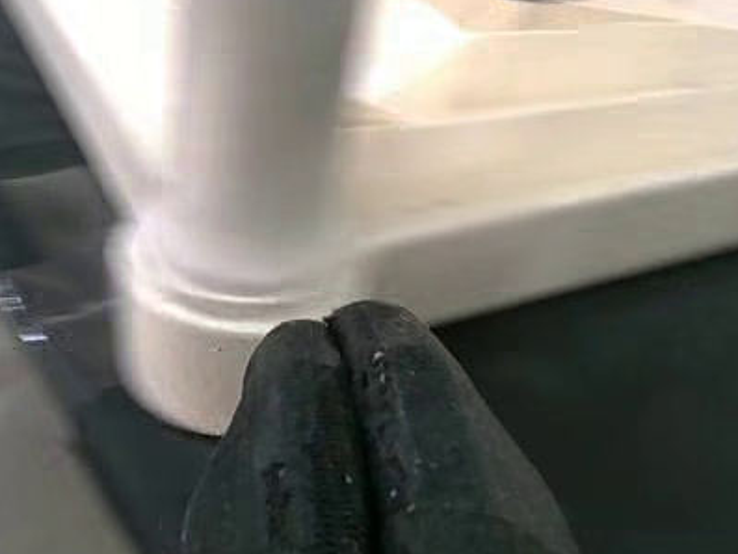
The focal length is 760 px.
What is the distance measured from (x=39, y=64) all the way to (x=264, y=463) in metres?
0.29

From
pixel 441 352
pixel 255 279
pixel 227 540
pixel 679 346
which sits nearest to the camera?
pixel 227 540

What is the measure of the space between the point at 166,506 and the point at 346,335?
0.309 ft

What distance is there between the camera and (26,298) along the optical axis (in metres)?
0.20

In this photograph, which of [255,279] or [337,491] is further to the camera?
[255,279]

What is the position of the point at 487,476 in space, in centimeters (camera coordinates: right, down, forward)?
(0.9, 1.6, 6.3)

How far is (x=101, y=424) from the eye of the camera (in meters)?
0.17

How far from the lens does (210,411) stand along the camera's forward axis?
173mm

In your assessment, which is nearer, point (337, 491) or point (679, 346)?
point (337, 491)

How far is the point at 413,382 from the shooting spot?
71 millimetres

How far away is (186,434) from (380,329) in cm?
10.6

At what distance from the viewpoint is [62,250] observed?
216mm

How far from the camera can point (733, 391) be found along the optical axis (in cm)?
22.1

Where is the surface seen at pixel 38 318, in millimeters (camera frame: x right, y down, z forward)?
(-87, 11, 191)

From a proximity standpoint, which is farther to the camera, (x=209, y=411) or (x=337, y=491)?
(x=209, y=411)

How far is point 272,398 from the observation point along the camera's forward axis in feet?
0.23

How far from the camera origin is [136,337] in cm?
17.4

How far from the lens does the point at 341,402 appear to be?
0.232 feet

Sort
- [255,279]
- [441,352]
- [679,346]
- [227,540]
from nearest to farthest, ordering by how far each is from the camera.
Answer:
[227,540] < [441,352] < [255,279] < [679,346]

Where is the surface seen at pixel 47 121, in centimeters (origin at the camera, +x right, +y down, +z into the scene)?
(-12.0, -5.8, 27.0)

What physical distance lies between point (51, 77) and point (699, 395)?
10.12 inches
